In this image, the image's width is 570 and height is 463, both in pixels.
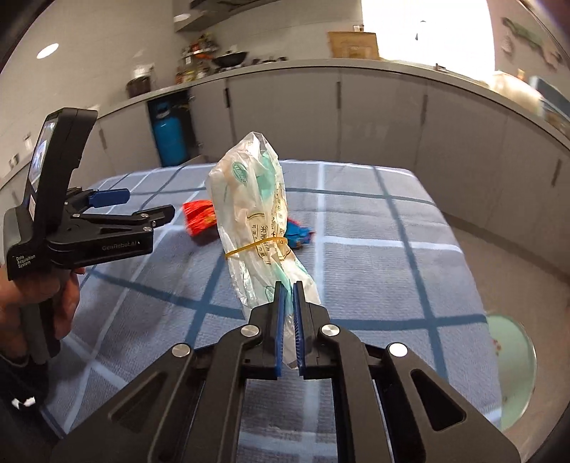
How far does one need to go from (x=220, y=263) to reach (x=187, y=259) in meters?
0.04

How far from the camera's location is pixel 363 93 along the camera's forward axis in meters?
0.85

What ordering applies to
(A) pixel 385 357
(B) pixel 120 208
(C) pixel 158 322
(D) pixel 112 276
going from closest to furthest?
(A) pixel 385 357
(C) pixel 158 322
(D) pixel 112 276
(B) pixel 120 208

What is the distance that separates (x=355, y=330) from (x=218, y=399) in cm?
14.3

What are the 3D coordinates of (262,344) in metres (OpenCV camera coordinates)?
(-0.008, 0.041, 0.073)

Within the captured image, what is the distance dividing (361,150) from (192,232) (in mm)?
1057

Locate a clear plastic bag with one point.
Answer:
(255, 214)

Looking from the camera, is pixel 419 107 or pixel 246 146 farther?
pixel 419 107

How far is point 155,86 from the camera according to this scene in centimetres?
152.0

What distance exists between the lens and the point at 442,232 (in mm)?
243

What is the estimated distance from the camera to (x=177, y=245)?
0.823 ft

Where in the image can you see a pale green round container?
(513,356)

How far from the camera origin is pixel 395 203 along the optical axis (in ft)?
0.97

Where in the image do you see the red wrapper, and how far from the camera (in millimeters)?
[200,217], 238 millimeters

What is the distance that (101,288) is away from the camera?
0.20 m

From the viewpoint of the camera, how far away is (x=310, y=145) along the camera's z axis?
1212 millimetres

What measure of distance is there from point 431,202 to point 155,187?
524 millimetres

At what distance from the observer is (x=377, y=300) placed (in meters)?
0.18

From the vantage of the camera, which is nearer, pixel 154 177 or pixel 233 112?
pixel 154 177

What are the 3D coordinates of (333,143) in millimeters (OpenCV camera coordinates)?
(266, -497, 1122)
